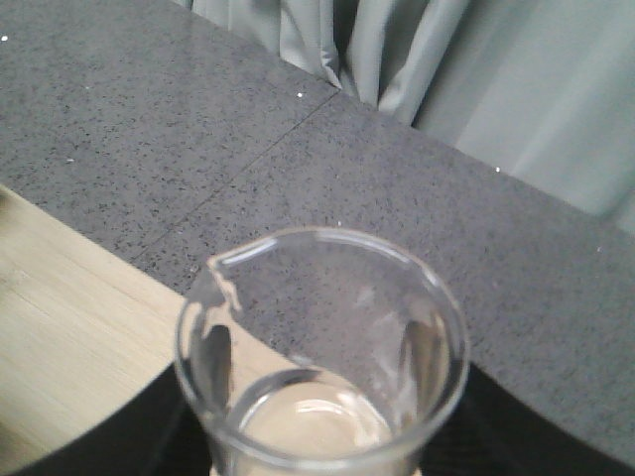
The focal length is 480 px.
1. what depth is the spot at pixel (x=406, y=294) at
The z-distance from the camera to the spot at pixel (x=406, y=294) is 0.111 m.
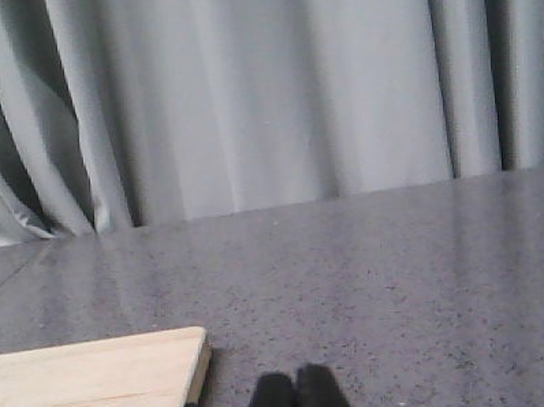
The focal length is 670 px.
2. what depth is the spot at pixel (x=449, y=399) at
The z-distance from the camera to the spot at pixel (x=449, y=399) is 0.307 m.
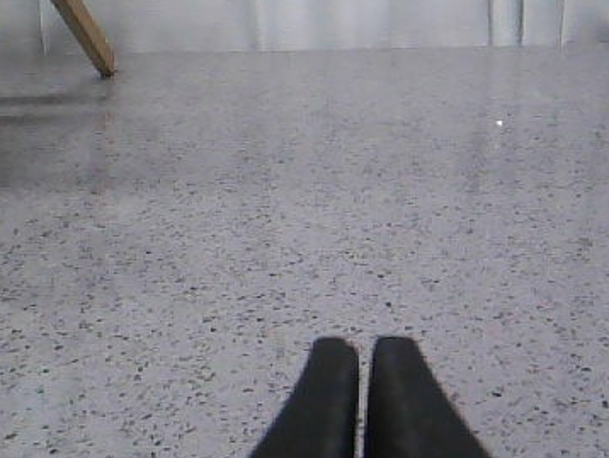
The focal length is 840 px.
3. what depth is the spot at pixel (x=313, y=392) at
The z-distance from the camera to the spot at pixel (x=313, y=392) is 0.095 m.
